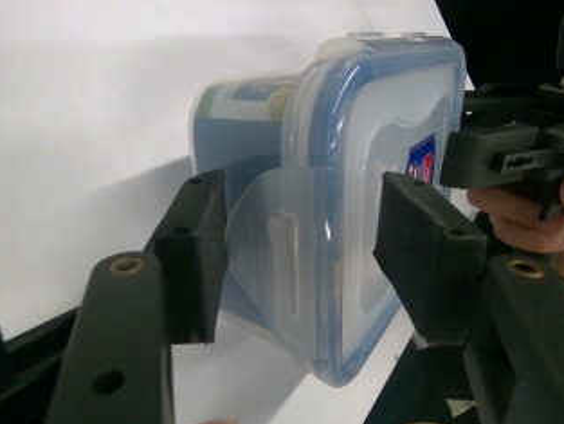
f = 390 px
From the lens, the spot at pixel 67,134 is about 0.115 m away.
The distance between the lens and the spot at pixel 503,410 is 0.065 m.
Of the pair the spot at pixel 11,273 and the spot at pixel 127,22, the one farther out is the spot at pixel 127,22.
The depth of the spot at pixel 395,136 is 0.135 m.
